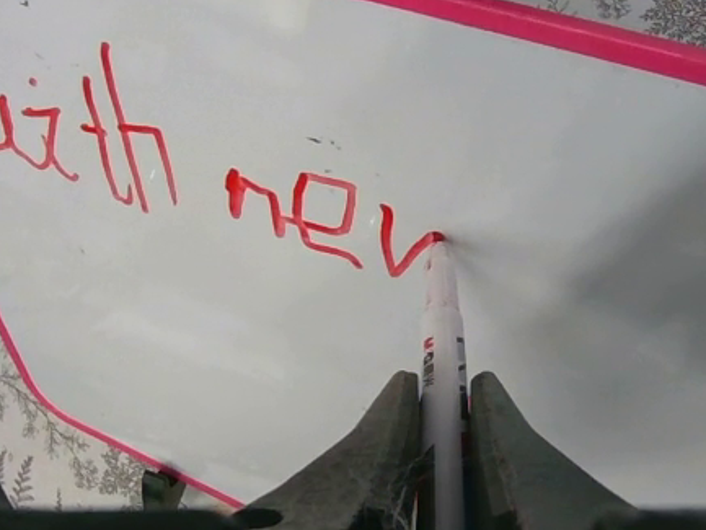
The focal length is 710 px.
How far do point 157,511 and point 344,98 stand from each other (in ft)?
0.53

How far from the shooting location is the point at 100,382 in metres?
0.36

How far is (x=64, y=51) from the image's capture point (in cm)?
23.3

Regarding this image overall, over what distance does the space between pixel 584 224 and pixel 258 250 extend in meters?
0.11

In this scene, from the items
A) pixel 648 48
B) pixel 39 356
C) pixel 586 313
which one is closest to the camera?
pixel 648 48

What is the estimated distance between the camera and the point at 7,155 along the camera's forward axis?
0.28 m

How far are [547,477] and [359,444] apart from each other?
1.12 inches

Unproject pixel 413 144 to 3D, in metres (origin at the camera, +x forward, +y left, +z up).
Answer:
(0.184, -0.016, 0.031)

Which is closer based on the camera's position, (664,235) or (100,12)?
(664,235)

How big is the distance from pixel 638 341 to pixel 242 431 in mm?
197

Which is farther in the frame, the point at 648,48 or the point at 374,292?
the point at 374,292

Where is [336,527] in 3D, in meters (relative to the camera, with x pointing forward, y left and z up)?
(0.070, 0.001, -0.026)

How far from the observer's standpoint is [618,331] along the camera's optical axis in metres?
0.18

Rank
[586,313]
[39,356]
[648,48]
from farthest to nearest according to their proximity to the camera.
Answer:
[39,356] → [586,313] → [648,48]

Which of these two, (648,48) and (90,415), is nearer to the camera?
(648,48)

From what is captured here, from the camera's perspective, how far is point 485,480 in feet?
0.29

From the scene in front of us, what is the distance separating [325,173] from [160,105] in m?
0.06

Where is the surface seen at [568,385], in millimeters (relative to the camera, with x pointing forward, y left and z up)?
(203, -64, -36)

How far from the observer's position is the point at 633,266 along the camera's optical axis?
0.551ft

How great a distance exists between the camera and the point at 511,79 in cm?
15.9

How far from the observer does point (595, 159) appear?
158 mm

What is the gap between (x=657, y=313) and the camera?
172 mm

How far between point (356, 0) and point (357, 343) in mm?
115
